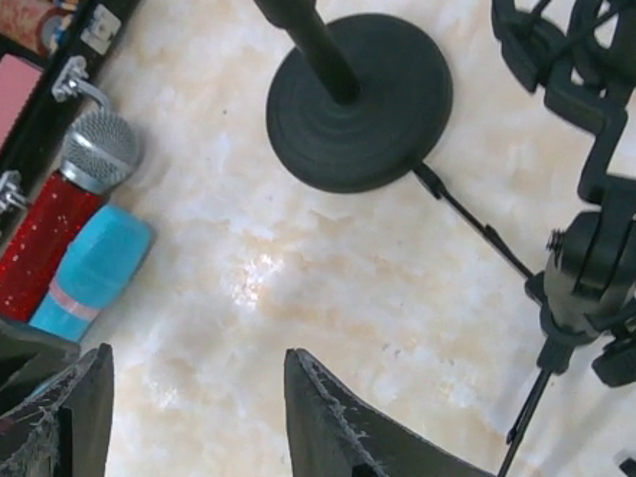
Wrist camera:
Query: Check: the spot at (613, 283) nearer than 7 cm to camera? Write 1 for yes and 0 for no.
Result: 0
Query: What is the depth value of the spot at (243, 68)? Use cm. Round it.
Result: 43 cm
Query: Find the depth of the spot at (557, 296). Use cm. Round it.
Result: 17 cm
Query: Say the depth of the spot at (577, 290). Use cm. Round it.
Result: 16 cm
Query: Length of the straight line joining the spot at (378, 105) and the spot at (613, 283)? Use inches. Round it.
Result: 9 in
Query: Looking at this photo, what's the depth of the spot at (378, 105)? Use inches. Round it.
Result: 15 in
